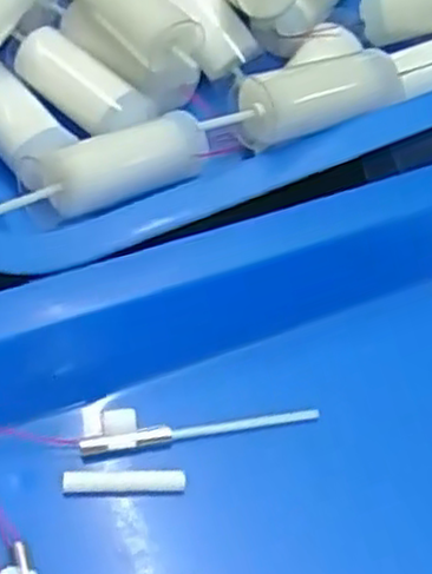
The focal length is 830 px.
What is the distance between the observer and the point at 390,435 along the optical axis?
0.754 ft

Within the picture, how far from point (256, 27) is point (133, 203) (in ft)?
0.301

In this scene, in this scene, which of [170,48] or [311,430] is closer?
[311,430]

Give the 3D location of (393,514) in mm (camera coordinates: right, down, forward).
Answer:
(47, 60, 220)

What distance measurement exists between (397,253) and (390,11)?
9.1 cm

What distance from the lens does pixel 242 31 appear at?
279mm

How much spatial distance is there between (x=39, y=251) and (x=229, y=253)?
5.0 centimetres

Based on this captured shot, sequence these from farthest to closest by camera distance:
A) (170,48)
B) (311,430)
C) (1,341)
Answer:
(170,48)
(311,430)
(1,341)

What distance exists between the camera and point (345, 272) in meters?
0.237

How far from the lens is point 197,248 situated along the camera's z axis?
22.2 cm

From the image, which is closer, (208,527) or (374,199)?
(208,527)

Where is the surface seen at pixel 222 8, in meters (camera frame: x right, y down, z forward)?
(0.002, -0.094, 0.274)

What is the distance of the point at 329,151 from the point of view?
9.37 inches

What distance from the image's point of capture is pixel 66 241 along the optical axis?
0.223m

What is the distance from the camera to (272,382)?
233mm

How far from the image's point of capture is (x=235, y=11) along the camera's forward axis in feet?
0.900

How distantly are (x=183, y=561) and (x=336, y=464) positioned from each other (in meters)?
0.048

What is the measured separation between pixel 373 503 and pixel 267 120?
0.355 feet

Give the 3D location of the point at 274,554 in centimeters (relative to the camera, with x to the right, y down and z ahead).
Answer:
(1.5, 6.6, 21.0)

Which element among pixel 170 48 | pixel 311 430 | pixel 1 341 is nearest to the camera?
pixel 1 341

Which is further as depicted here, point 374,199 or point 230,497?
point 374,199

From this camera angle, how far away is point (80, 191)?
0.758ft
